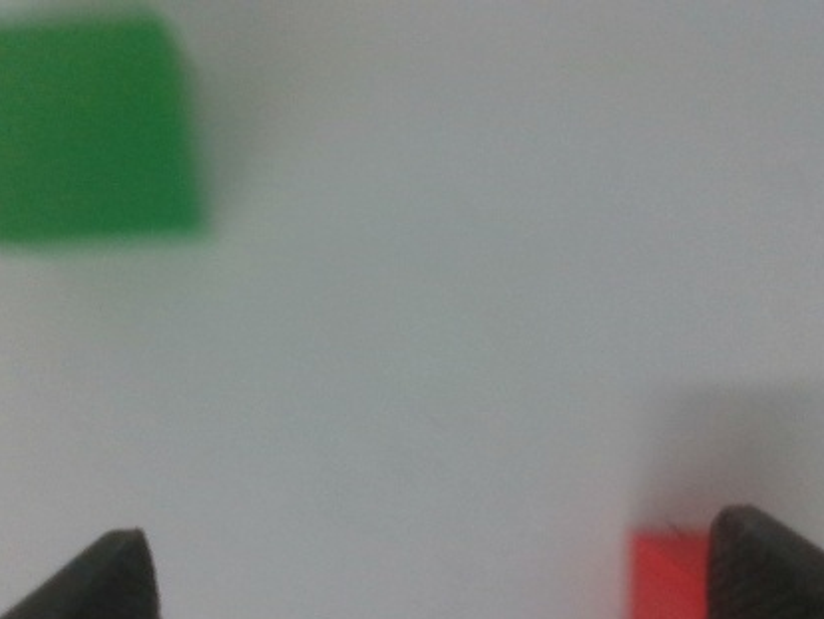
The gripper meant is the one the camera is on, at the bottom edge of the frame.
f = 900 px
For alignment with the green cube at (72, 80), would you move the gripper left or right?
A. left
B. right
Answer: A. left
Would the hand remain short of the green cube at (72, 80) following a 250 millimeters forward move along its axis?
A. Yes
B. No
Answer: B. No
